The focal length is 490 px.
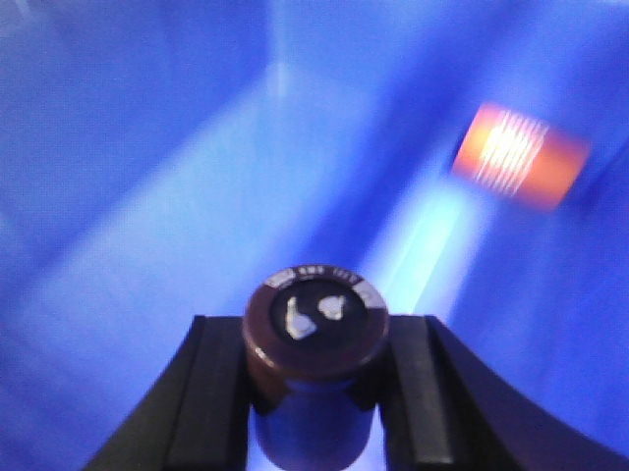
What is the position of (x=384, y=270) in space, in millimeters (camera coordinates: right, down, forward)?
(49, 34, 329)

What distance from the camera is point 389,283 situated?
32.3 centimetres

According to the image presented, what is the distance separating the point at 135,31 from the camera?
11.11 inches

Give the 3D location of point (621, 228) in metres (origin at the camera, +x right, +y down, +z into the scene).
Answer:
(0.193, 0.005, 0.307)

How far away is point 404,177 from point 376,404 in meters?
0.305

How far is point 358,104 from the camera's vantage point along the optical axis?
1.424 ft

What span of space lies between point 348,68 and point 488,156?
0.151m

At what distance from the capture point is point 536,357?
0.955 feet

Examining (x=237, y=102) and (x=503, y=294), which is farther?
(x=237, y=102)

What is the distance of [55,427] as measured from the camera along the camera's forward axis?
0.256 metres

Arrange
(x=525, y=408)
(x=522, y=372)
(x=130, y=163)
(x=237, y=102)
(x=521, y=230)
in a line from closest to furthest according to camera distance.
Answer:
(x=525, y=408)
(x=522, y=372)
(x=130, y=163)
(x=521, y=230)
(x=237, y=102)

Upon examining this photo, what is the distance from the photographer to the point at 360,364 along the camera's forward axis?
88 millimetres

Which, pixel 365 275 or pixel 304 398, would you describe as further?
pixel 365 275

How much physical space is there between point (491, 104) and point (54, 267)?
0.346m

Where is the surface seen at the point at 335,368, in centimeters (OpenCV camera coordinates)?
(0.4, 2.7, 8.7)

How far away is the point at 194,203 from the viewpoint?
1.195 feet

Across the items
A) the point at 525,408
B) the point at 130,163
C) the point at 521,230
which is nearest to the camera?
the point at 525,408

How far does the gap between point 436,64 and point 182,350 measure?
1.183 feet

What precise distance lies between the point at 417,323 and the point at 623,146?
32.6 cm

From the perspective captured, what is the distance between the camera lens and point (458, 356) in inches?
3.62

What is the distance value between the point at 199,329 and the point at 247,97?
12.74 inches

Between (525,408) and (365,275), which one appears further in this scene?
(365,275)

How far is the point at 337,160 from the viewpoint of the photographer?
0.400 meters
